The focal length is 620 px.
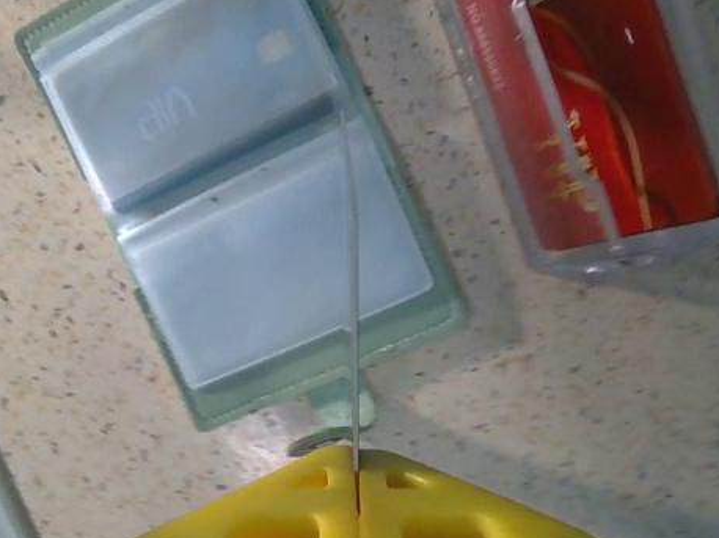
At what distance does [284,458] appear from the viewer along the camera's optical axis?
0.23 m

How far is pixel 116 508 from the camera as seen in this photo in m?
0.24

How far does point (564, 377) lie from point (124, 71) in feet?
0.59

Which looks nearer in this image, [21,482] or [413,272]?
[413,272]

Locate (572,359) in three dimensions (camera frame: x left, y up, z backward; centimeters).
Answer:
(-7.2, -3.1, -20.8)

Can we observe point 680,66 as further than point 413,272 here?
No

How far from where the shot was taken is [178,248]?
21.2 centimetres

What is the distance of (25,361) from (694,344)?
9.44 inches

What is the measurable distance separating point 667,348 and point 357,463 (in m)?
0.16

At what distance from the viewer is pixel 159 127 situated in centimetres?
20.6

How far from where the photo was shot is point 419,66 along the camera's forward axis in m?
0.20

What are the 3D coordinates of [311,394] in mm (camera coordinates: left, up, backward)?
(17, -44, -220)

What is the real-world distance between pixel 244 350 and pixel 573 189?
120 millimetres

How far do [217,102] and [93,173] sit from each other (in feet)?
0.17

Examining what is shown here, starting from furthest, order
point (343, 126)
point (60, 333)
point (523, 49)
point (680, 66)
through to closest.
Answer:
point (60, 333) → point (343, 126) → point (523, 49) → point (680, 66)

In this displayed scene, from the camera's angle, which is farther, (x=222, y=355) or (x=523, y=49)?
(x=222, y=355)

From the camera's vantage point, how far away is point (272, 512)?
0.07 metres

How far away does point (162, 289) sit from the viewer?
215mm

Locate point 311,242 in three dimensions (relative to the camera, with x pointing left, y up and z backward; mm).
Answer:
(16, 9, -206)

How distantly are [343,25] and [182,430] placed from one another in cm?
15.6

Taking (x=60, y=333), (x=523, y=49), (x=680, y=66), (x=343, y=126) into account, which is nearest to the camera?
(x=680, y=66)

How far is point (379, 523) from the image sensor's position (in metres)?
0.07

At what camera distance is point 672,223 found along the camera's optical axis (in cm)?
16.2
